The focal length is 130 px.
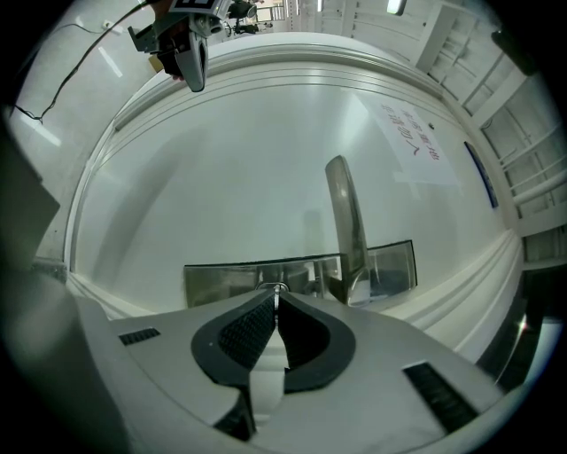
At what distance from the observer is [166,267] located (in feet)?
0.549

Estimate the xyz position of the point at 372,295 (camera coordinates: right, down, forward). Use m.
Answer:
(0.117, 0.093, 0.144)

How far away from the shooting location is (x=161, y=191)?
20.1 centimetres

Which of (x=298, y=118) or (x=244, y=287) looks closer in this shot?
(x=244, y=287)

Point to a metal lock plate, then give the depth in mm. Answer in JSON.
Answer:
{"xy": [221, 277], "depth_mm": 158}

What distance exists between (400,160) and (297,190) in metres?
0.219

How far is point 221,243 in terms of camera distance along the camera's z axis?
17.4 centimetres

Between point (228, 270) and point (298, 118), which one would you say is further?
point (298, 118)

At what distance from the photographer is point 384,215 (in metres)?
0.173

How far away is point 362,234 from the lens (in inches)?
3.79

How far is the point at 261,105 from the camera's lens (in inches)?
9.50

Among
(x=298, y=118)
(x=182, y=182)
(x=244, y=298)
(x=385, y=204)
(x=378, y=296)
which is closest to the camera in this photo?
(x=244, y=298)

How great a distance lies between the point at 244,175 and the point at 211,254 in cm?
12.8

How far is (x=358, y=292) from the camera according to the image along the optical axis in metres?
0.094

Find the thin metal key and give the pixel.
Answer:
[276, 286]

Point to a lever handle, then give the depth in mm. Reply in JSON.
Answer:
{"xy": [346, 222], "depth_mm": 105}

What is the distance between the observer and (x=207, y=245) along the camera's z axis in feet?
0.570

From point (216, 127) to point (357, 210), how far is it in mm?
311

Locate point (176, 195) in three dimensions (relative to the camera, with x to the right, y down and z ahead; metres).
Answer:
(-0.187, -0.052, 0.196)

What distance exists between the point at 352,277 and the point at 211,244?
0.176 metres
